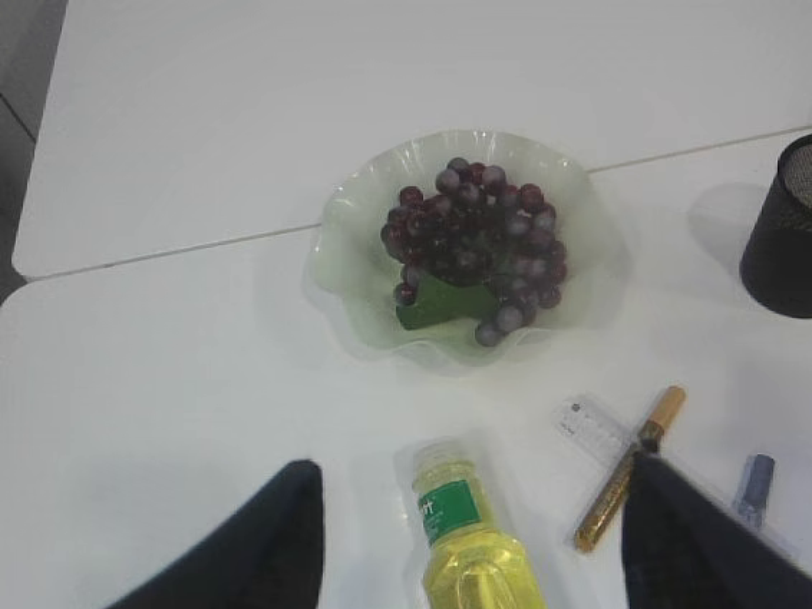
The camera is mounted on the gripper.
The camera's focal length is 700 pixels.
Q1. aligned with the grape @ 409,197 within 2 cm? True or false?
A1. false

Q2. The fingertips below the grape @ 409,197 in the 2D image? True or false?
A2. true

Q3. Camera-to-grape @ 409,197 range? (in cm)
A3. 53.4

